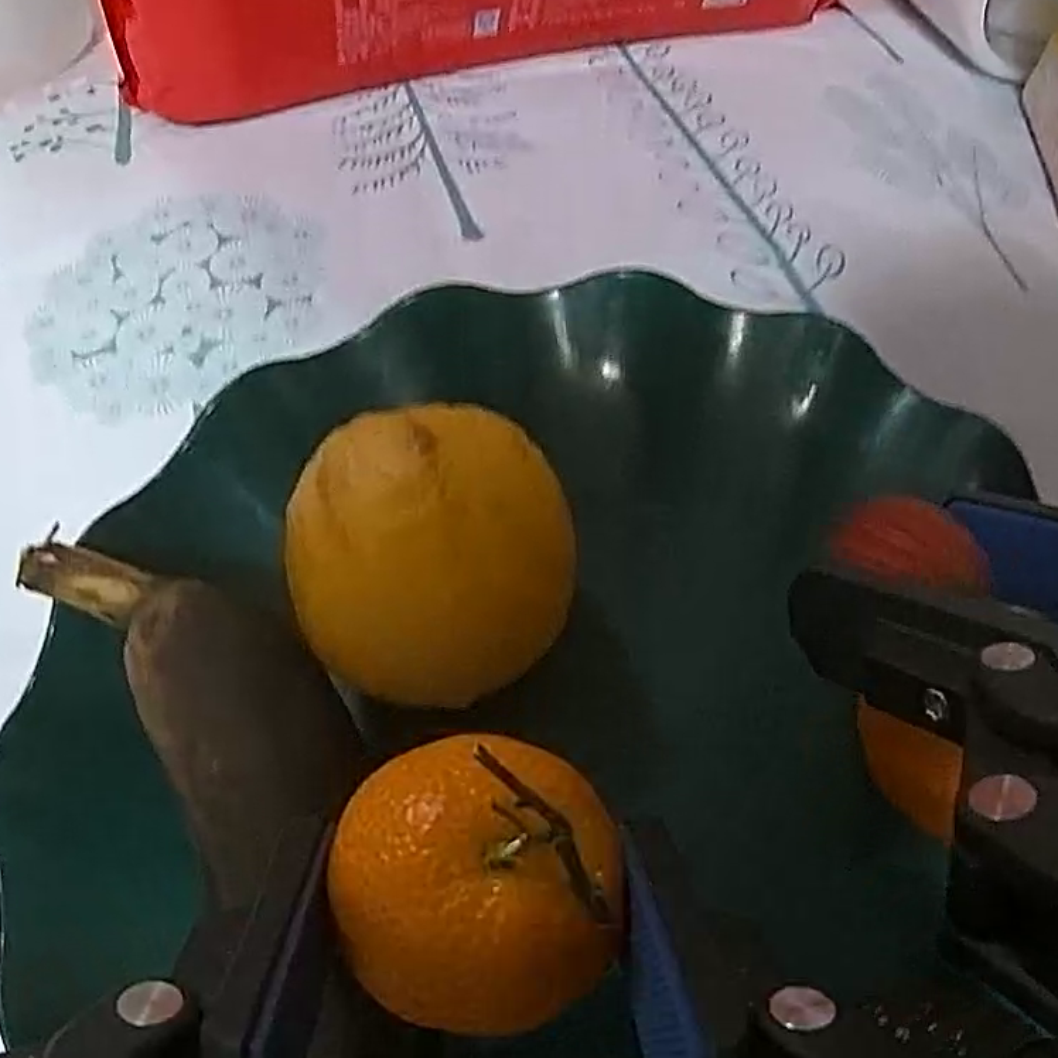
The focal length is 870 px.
Query: What's bigger in reality, the stemmed mandarin near 477,904 or the yellow-orange citrus near 427,553? Format: JSON
Result: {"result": "yellow-orange citrus"}
Query: Seen from the wrist camera, is moving the stemmed mandarin near 477,904 toward the dark green wavy plate near 640,374 a move to the right or to the left? Format: JSON
Result: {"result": "right"}
Query: Going by the photo, to move the dark green wavy plate near 640,374 to where the browned banana near 243,741 is, would you go right or left? Format: JSON
Result: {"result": "left"}
